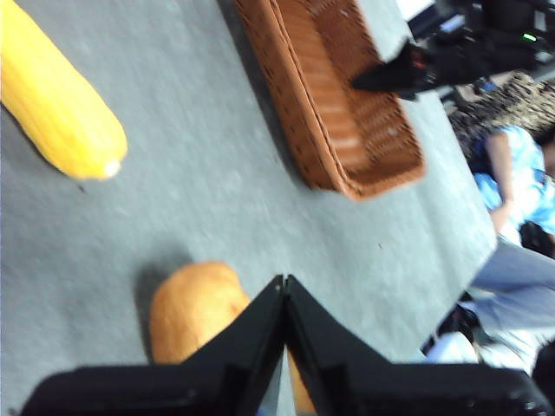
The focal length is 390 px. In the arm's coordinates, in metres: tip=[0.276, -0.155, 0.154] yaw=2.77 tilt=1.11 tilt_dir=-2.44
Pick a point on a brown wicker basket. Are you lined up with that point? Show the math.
Brown wicker basket: pixel (353, 143)
Where the gripper would land, going straight down: (107, 354)
Error right in the image ≈ 0.245 m
Error up in the image ≈ 0.289 m
Image right, in the arm's axes = (cos(yaw), sin(yaw)) = (cos(2.77), sin(2.77)) = (-0.932, 0.363)
Image up, in the arm's axes = (-sin(yaw), cos(yaw)) = (-0.363, -0.932)
Move = error right * image right + error up * image up = 0.245 * (-0.932, 0.363) + 0.289 * (-0.363, -0.932) = (-0.333, -0.180) m
New position = tip + move = (0.276, -0.155) + (-0.333, -0.180) = (-0.057, -0.335) m
Length of the move = sqrt((-0.333)^2 + (-0.180)^2) = 0.379 m
Lined up (within 0.02 m)? 0.379 >= 0.02, so no
